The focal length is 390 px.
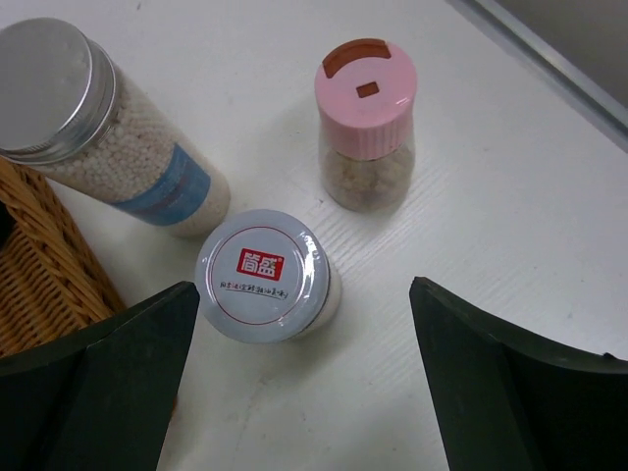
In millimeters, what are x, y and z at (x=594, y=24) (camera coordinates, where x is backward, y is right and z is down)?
(-282, 205, -159)

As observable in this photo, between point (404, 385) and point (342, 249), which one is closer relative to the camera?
point (404, 385)

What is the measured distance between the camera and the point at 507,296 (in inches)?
9.77

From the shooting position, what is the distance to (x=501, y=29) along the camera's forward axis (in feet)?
0.98

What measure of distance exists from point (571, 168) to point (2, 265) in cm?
42.2

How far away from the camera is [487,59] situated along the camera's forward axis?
0.29 metres

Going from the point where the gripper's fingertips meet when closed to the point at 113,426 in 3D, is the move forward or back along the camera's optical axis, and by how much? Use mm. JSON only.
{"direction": "back", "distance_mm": 61}

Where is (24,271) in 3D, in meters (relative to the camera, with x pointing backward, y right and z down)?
(-0.287, -0.219, 0.024)

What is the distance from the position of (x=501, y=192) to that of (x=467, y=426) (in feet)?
0.68

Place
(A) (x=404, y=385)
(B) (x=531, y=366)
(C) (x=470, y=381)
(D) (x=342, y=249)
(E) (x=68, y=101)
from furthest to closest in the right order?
1. (D) (x=342, y=249)
2. (A) (x=404, y=385)
3. (E) (x=68, y=101)
4. (C) (x=470, y=381)
5. (B) (x=531, y=366)

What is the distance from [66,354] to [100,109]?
0.351 feet

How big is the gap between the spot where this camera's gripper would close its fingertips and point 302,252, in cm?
2.6

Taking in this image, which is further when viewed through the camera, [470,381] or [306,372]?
[306,372]

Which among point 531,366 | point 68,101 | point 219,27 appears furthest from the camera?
point 219,27

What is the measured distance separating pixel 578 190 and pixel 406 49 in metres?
0.16

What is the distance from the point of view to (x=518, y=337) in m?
0.09

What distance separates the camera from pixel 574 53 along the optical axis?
292 millimetres

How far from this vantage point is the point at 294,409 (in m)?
0.25

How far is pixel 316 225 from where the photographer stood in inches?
10.80

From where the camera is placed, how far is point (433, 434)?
0.774 ft

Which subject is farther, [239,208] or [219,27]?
[219,27]

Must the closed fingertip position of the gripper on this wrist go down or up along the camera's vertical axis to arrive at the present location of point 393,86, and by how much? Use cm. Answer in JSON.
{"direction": "up", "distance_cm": 8.7}

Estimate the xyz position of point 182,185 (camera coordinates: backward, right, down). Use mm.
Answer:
(-215, -75, -30)

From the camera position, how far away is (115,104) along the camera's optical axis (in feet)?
0.50

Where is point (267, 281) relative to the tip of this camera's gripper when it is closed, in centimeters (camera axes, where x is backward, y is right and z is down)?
(-1.9, -1.6, -0.1)

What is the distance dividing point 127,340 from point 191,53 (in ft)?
0.97

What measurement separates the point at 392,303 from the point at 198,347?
13.6 centimetres
